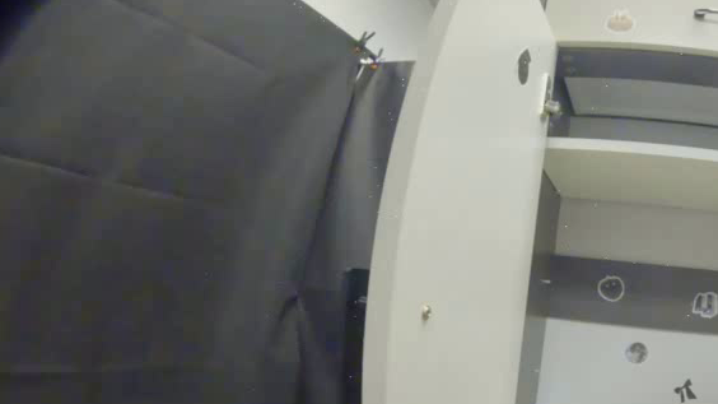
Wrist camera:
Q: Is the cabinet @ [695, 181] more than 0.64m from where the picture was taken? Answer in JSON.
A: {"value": false}
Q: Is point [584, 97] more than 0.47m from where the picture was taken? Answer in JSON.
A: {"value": true}
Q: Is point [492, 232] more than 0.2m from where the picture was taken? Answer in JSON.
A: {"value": true}
